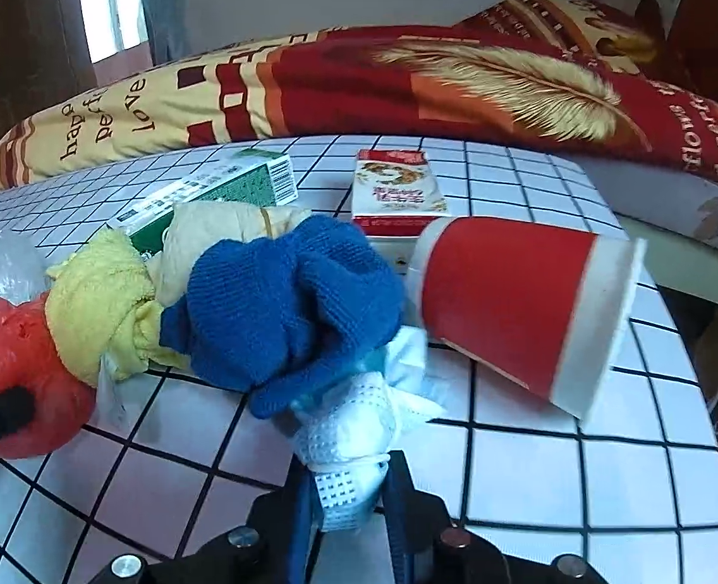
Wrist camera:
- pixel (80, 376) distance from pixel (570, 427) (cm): 20.7
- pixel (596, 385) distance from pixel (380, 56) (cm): 45.8
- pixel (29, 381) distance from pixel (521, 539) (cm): 19.9
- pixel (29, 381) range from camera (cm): 11.6
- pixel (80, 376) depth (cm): 13.4
